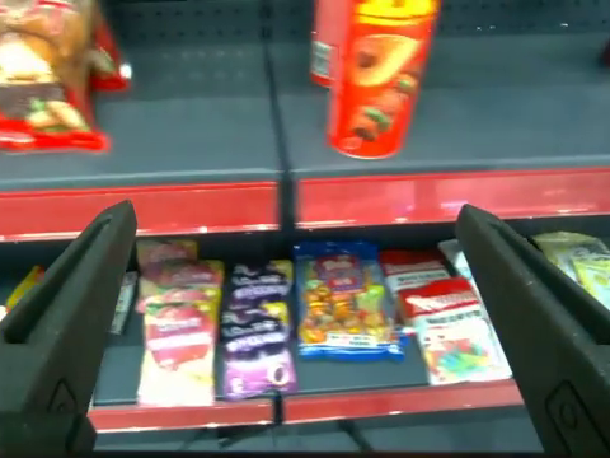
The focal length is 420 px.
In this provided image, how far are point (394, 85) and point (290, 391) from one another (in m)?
0.472

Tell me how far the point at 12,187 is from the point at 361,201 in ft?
0.910

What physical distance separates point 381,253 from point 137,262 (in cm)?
46.9

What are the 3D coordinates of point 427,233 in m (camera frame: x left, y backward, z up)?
(-0.242, -0.848, -0.010)

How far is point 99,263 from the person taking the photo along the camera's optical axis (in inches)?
3.77

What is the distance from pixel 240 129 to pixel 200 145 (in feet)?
0.150

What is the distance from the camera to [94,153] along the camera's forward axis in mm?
344

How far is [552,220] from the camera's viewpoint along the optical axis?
90.1 cm

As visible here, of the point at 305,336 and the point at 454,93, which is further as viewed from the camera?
the point at 305,336

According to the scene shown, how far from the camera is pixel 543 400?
0.091 meters

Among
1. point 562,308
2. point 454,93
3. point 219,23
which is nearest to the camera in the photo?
point 562,308

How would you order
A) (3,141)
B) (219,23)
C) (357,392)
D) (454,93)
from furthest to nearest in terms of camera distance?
1. (357,392)
2. (219,23)
3. (454,93)
4. (3,141)

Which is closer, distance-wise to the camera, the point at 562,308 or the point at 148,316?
the point at 562,308

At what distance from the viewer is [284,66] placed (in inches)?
19.23

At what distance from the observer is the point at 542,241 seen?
2.866 ft

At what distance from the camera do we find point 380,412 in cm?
65.0

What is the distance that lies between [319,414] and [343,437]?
1.264ft

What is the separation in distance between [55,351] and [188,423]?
609 mm

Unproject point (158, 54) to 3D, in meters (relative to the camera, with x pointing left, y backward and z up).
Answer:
(0.184, -0.512, 0.220)

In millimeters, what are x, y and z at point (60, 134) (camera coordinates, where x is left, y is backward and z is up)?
(210, -341, 81)

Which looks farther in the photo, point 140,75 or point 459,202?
point 140,75

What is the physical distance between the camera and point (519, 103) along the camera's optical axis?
0.421m

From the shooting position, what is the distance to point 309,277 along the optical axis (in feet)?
2.397
